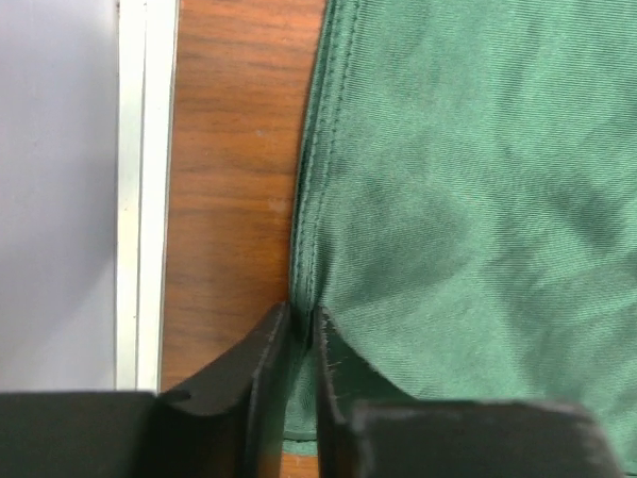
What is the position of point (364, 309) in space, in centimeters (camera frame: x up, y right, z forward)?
(-2.6, 1.7, 15.0)

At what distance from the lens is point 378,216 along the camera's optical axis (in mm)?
140

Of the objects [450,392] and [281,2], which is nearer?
[281,2]

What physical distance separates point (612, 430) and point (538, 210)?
110 millimetres

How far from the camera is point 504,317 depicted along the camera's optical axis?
0.156 metres

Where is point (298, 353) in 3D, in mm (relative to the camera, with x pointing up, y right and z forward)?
(-42, -7, 152)

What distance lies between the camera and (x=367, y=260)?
0.143 meters

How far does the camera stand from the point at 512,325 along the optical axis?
157mm

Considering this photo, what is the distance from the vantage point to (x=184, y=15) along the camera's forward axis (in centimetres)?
12.1

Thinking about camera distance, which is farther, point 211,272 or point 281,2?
point 211,272

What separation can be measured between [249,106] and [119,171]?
47 mm

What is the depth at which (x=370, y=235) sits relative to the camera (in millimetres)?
141

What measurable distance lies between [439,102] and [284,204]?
60mm

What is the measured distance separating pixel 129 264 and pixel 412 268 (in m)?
0.098

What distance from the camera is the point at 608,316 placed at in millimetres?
158

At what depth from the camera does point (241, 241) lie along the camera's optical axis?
0.142 metres

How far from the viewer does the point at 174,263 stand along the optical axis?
0.144m

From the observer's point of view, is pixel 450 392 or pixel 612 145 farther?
pixel 450 392

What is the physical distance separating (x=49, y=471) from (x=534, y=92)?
0.489ft

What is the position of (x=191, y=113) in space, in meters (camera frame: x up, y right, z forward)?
(0.039, -0.039, 0.129)

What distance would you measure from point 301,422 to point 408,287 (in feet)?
0.226
